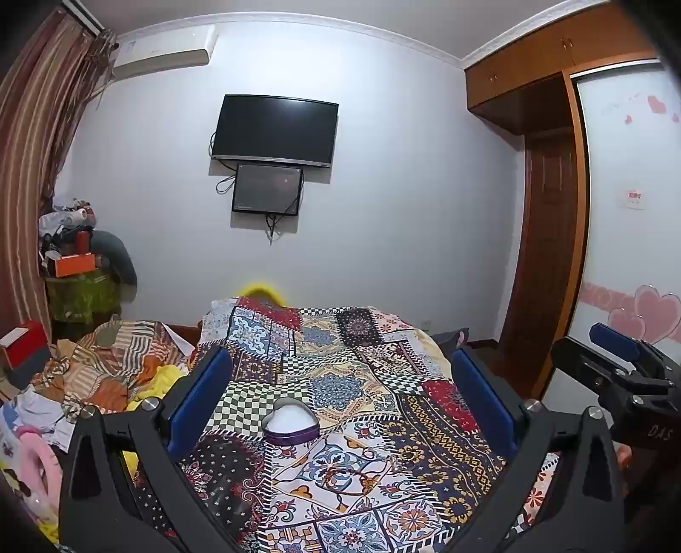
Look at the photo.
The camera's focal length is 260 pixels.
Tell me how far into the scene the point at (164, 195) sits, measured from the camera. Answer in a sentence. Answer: The range from the camera to the point at (164, 195) is 1.32 m.
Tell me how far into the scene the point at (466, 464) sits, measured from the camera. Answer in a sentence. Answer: The range from the camera to the point at (466, 464) is 0.27 m.
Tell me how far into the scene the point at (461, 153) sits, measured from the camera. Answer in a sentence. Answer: The range from the camera to the point at (461, 153) is 1.71 m.
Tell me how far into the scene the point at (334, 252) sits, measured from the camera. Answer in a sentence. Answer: The range from the camera to the point at (334, 252) is 1.65 m.
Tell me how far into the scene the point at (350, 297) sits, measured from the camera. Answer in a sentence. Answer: The range from the camera to the point at (350, 297) is 1.74 m.
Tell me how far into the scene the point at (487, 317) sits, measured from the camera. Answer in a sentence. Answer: The range from the camera to the point at (487, 317) is 2.09 m.
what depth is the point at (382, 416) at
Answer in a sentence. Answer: The camera sees the point at (382, 416) at a depth of 0.42 m.
